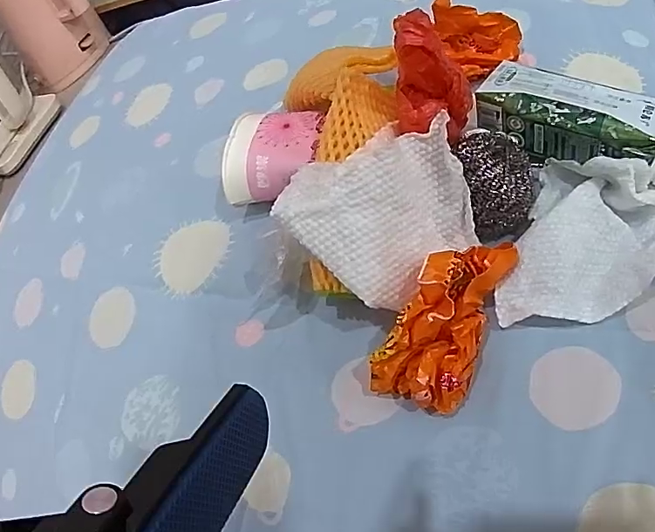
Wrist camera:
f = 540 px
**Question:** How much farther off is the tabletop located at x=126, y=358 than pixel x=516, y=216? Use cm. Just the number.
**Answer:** 7.6

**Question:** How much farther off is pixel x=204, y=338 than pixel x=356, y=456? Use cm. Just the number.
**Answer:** 7.6

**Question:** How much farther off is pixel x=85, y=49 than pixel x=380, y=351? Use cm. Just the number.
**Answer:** 47.2

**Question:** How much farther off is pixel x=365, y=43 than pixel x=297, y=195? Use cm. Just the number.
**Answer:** 17.6

